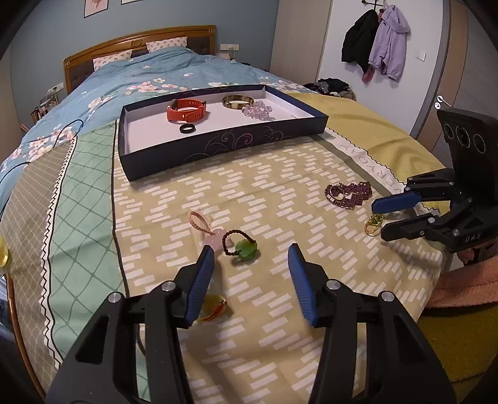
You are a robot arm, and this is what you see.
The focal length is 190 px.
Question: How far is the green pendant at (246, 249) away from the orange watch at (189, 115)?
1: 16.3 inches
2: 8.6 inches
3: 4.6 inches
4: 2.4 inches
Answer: 2: 8.6 inches

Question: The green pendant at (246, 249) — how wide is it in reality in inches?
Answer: 0.6 inches

